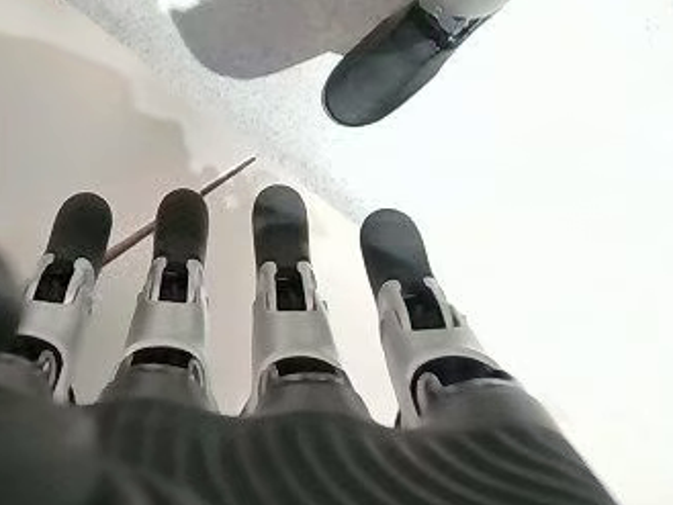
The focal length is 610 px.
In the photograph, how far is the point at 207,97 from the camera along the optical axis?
22.03 inches

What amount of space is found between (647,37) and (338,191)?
0.890ft

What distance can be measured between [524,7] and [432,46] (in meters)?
0.091

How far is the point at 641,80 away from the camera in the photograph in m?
0.571

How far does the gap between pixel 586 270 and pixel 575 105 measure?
14.4cm

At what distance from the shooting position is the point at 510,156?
1.916 ft

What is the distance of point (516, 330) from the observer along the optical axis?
61.8 cm

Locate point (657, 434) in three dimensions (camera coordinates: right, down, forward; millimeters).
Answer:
(274, 159, 640)

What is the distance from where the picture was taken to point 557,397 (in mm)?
631

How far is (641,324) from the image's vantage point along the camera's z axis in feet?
2.030

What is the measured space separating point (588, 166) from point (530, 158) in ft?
0.148

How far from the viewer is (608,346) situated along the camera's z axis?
62.3cm

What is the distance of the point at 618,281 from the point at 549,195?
3.76 inches

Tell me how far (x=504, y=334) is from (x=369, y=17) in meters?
0.312

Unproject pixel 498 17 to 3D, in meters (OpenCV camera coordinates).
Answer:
(0.133, -0.201, 0.559)

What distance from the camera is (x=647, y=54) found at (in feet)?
1.859

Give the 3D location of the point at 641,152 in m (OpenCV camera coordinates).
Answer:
(0.245, -0.086, 0.584)

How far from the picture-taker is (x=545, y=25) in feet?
1.841
